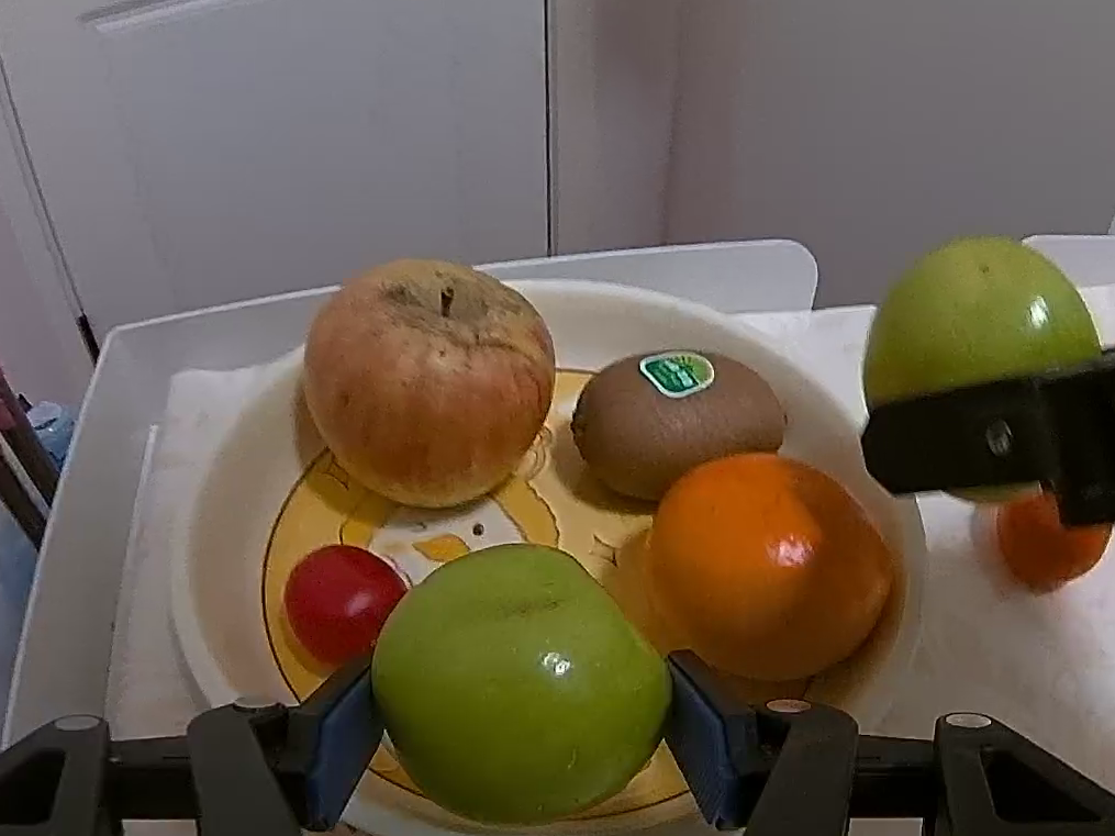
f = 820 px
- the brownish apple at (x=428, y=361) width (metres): 0.067
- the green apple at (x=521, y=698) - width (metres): 0.043
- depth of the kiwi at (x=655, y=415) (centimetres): 22.2
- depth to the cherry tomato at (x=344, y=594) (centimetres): 19.2
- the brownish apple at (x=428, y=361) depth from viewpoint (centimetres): 19.9
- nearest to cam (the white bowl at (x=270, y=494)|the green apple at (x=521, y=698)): green apple
